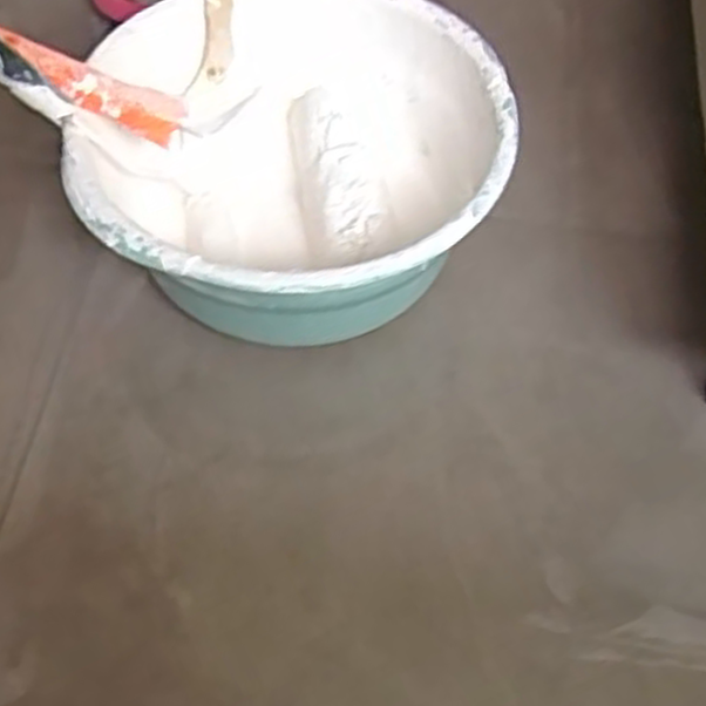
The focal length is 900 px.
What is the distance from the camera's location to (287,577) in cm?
64.2

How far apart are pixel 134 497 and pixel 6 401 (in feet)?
0.460

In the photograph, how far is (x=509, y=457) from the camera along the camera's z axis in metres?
0.694

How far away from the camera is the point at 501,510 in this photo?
666 millimetres

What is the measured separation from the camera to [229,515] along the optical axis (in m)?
0.676

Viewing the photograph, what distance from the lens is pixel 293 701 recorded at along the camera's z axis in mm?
587

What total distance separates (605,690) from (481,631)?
0.299 ft

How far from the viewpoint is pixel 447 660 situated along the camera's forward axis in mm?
596

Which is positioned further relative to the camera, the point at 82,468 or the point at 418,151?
the point at 418,151

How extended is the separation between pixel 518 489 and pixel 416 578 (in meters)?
0.107

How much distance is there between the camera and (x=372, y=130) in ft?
2.949

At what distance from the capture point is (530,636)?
0.609 meters

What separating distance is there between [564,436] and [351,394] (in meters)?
0.175

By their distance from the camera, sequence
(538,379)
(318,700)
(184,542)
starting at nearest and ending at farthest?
(318,700) < (184,542) < (538,379)

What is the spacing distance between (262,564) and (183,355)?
0.655ft

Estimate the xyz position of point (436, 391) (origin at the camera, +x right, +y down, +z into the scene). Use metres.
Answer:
(0.069, 0.032, 0.745)

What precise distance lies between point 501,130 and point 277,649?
0.426 metres

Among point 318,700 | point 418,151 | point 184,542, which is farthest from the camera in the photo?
point 418,151

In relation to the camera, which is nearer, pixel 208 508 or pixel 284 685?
pixel 284 685

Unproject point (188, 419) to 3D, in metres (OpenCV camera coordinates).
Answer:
(-0.132, 0.054, 0.723)

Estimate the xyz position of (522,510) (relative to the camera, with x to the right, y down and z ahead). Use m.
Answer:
(0.127, 0.118, 0.665)

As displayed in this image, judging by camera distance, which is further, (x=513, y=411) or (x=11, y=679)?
(x=513, y=411)

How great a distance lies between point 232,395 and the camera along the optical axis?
735 mm
